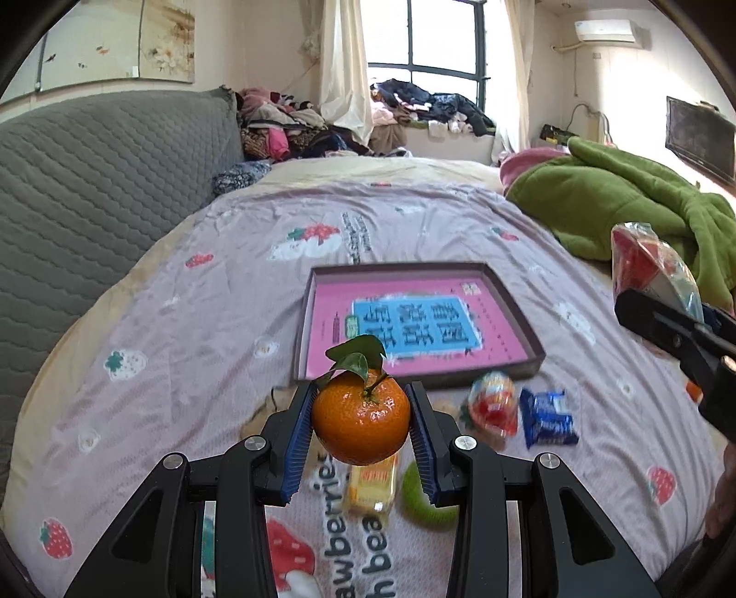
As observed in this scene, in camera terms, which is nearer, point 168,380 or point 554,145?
point 168,380

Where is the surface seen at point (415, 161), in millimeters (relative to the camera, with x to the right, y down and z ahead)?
(287, -847, 1381)

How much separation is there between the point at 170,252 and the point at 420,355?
2.067 feet

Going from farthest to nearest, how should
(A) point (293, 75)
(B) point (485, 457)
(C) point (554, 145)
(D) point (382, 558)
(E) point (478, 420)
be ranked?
(C) point (554, 145) > (A) point (293, 75) > (E) point (478, 420) > (D) point (382, 558) > (B) point (485, 457)

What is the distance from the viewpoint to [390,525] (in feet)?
0.611

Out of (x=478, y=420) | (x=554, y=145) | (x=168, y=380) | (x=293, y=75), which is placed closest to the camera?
(x=478, y=420)

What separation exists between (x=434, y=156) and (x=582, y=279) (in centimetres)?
253.2

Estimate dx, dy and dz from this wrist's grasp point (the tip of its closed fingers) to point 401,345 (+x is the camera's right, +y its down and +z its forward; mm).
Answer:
(49, 3, 225)

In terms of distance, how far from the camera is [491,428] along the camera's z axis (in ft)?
0.751

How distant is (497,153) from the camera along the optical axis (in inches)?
93.50

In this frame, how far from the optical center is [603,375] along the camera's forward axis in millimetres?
280

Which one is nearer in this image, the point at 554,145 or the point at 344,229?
the point at 344,229

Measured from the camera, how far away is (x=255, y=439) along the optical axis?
0.077 metres

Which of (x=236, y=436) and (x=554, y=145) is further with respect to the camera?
(x=554, y=145)

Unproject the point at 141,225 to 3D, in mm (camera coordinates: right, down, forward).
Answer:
(-670, -273, 634)

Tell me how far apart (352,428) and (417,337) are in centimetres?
28.5

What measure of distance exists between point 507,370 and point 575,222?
1.908 ft

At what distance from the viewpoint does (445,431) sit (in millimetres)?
85

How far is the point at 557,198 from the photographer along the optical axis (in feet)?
2.007

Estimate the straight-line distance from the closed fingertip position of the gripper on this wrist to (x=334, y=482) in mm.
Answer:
150

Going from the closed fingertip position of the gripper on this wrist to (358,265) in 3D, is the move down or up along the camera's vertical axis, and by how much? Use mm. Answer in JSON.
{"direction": "up", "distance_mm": 116}

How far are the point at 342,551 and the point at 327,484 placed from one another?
2.60 inches

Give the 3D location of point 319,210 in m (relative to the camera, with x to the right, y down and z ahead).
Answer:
(-0.118, -0.278, 0.712)

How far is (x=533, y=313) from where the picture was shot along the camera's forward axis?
39.9 centimetres

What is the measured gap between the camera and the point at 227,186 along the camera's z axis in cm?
106.7

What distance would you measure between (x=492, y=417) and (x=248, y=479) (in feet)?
0.754

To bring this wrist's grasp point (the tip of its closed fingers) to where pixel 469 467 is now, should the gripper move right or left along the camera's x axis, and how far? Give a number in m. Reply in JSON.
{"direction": "right", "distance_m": 0.030}
